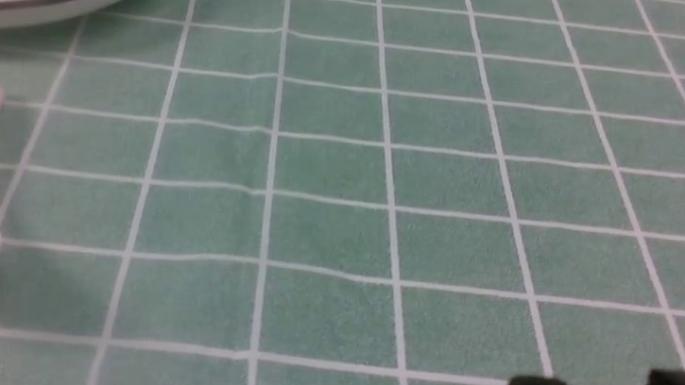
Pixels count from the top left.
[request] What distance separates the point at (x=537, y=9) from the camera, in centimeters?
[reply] Approx. 46.8 cm.
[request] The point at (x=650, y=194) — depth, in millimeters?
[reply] Approx. 360 mm.
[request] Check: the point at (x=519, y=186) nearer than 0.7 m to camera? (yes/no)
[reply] Yes.
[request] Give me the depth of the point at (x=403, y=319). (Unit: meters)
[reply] Approx. 0.289 m.
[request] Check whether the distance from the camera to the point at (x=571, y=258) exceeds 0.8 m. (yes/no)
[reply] No.
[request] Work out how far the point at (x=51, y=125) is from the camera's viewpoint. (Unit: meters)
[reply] Approx. 0.340 m.
